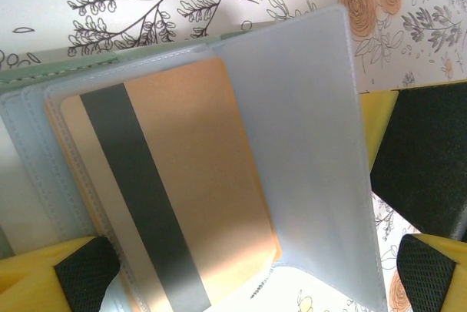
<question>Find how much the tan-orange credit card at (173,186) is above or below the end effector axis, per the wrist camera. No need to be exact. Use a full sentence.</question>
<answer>In the wrist view, the vertical jog that puts the tool tip in line with the tan-orange credit card at (173,186) is 12 mm up.</answer>
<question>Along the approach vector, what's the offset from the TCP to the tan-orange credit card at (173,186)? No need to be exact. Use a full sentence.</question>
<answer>Along the gripper's pointing direction, the tan-orange credit card at (173,186) lies ahead of the fingertips by 17 mm.</answer>
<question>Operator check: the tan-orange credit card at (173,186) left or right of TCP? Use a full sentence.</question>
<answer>To center on the tan-orange credit card at (173,186), the arm must translate left.</answer>
